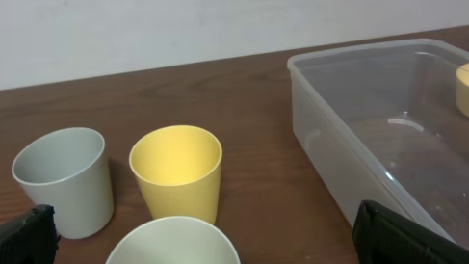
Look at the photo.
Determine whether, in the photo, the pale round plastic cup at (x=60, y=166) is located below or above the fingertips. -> above
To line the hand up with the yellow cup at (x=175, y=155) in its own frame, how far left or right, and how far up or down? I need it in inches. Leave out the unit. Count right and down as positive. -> -0.9, 3.9
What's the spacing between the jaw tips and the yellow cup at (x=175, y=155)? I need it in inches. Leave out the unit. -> 8.1
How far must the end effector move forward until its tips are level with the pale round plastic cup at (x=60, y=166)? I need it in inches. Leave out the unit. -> 7.0
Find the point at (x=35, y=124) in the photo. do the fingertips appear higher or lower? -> lower
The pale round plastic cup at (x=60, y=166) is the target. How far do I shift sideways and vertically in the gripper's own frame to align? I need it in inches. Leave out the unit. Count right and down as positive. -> -5.3, 4.4
